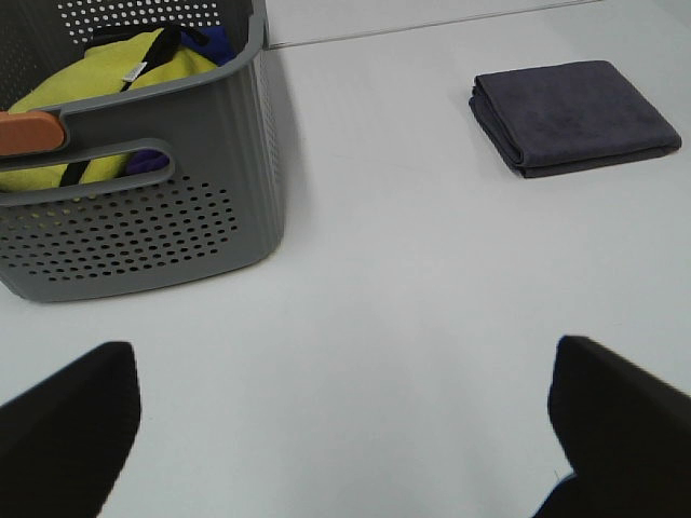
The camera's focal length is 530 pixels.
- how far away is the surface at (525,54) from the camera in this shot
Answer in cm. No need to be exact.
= 62
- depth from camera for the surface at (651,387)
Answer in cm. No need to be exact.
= 9
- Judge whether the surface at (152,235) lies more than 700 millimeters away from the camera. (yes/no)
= No
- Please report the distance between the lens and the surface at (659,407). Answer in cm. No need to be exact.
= 9
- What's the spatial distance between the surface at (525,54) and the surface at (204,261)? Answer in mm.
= 445
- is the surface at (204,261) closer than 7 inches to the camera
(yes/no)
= No
